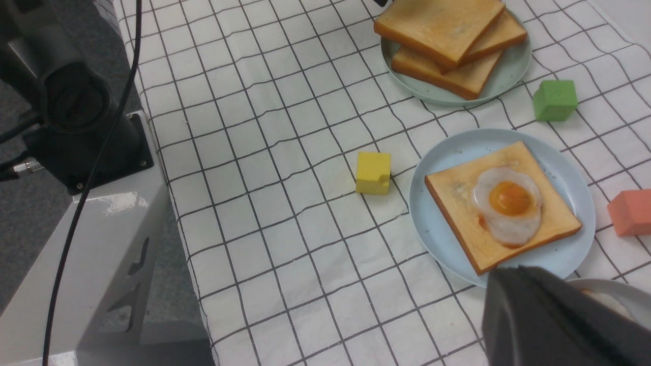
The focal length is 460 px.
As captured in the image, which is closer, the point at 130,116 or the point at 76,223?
the point at 76,223

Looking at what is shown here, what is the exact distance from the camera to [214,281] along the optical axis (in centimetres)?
48.3

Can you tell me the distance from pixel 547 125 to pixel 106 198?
523 millimetres

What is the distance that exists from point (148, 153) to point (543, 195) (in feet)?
1.48

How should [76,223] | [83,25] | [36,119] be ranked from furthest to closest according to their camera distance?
1. [83,25]
2. [76,223]
3. [36,119]

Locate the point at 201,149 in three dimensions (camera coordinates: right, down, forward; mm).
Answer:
(-164, -52, 567)

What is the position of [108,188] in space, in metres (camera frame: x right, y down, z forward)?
(-0.264, -0.003, 0.539)

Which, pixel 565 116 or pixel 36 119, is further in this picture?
pixel 565 116

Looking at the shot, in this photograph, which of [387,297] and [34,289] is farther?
[34,289]

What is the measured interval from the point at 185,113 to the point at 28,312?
29.5cm

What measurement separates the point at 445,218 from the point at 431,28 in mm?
238

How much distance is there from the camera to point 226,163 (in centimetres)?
55.5

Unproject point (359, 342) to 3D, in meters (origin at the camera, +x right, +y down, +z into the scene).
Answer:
(0.023, 0.146, 0.445)

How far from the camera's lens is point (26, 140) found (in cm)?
46.4

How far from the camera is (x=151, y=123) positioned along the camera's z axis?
59.1cm

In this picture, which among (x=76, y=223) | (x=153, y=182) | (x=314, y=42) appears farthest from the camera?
(x=314, y=42)

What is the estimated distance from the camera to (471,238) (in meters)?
0.47

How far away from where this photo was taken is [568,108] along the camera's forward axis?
52.6 cm

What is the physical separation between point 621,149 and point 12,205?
161.8 centimetres

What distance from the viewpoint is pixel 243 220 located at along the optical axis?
51.6cm

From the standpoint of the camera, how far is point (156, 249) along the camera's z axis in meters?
0.59

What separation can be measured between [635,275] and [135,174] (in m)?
0.55

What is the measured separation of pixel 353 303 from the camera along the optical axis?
0.46 metres
